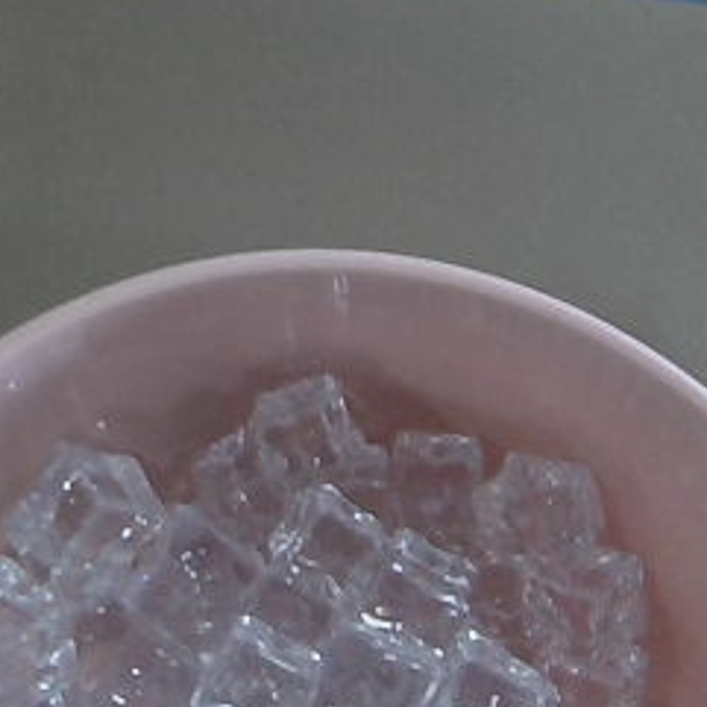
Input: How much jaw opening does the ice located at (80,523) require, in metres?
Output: 0.024 m.
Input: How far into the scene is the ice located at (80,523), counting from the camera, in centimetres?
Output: 28.4 cm.
